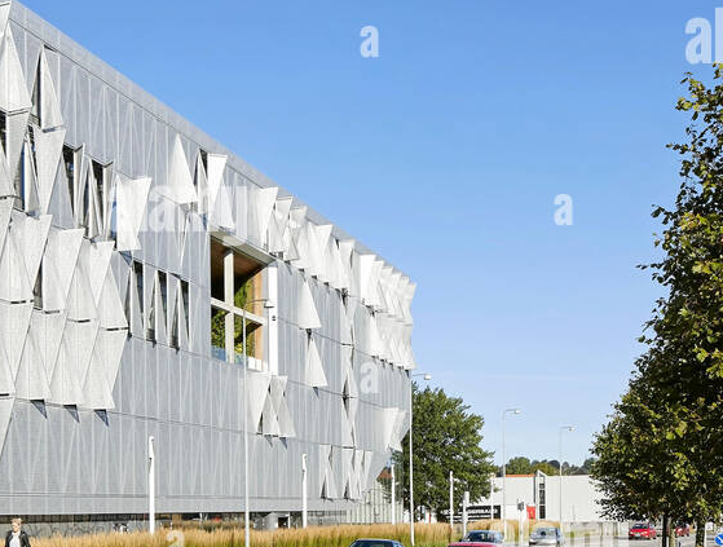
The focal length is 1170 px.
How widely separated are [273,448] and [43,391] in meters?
27.0

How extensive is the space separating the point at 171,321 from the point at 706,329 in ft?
141

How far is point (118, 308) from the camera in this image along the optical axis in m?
46.5

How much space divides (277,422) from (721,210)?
54.9 meters

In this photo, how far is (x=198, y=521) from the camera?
56.2 meters

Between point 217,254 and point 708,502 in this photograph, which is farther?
point 217,254

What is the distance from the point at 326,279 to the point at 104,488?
3160 centimetres

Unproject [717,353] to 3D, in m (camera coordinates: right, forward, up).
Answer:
(3.17, 11.29, -0.73)

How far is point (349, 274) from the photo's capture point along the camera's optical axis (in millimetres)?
79655

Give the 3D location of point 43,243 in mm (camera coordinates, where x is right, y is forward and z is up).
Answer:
(-11398, 41096, 1071)

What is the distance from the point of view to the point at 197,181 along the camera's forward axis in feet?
189

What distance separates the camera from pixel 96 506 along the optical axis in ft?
146

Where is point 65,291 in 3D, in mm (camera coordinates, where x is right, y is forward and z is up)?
(-11007, 42743, -679)

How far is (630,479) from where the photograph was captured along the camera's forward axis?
2678cm

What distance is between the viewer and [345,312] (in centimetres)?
7930

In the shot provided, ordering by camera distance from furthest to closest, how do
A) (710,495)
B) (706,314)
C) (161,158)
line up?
(161,158), (710,495), (706,314)

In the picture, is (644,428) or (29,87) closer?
(644,428)

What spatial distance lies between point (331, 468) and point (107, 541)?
40.8 metres

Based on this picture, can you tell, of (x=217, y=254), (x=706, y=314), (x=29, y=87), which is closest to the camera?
(x=706, y=314)

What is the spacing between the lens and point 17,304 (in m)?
39.2

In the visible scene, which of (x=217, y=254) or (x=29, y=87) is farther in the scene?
(x=217, y=254)

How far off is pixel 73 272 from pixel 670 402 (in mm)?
33478

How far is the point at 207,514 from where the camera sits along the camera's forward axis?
190ft
